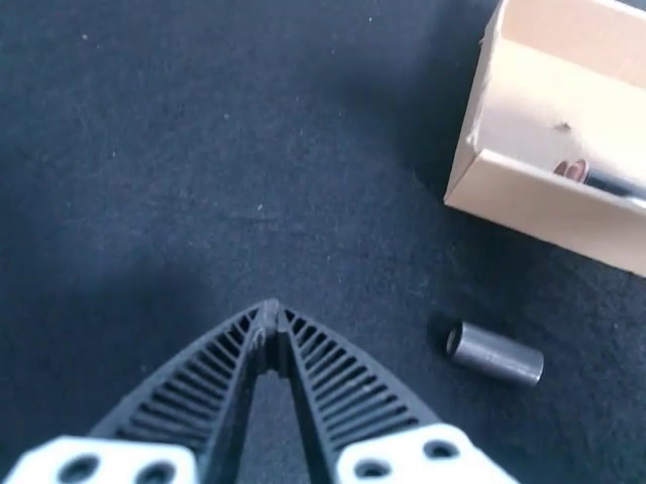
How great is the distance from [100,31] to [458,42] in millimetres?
239

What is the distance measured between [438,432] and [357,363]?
22mm

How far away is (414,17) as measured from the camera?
33.1cm

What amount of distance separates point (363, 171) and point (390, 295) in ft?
0.245

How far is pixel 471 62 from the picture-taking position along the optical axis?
31.4 centimetres

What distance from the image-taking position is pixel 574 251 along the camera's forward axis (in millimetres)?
247

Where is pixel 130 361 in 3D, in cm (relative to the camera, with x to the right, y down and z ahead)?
(-7.9, 5.5, 20.0)

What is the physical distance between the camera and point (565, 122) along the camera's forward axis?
0.278 meters

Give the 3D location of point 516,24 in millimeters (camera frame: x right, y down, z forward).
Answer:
(133, -138, 300)

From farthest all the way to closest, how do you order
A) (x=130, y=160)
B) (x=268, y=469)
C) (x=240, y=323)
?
(x=130, y=160)
(x=268, y=469)
(x=240, y=323)

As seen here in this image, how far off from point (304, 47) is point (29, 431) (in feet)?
0.850

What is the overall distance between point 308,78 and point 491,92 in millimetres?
114

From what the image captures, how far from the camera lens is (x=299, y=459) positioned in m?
0.184

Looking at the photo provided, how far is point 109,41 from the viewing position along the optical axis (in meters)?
0.289

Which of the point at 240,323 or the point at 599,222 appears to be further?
the point at 599,222

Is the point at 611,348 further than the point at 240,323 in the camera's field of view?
Yes

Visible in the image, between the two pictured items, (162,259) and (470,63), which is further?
(470,63)

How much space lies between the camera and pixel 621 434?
7.89 inches

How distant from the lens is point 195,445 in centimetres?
7.8

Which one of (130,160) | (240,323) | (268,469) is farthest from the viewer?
(130,160)

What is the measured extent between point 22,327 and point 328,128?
185mm

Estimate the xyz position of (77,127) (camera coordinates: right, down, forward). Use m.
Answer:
(-0.130, -0.060, 0.256)

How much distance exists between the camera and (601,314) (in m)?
0.230
